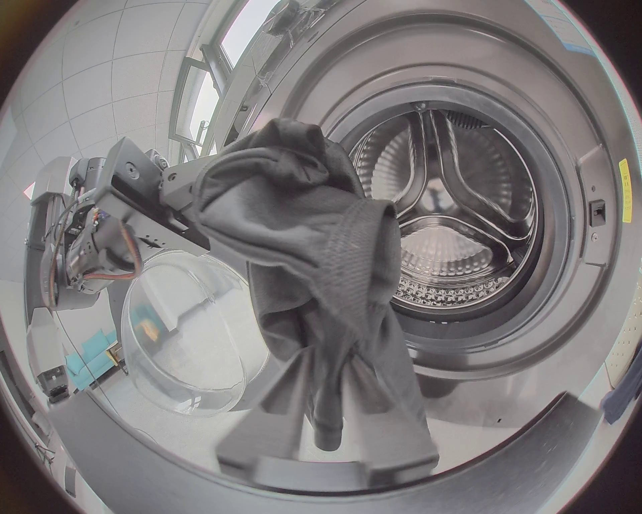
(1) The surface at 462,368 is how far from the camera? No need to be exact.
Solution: Roughly 19 centimeters
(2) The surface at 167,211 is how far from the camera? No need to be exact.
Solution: Roughly 9 centimeters
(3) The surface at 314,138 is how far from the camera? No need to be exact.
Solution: Roughly 8 centimeters
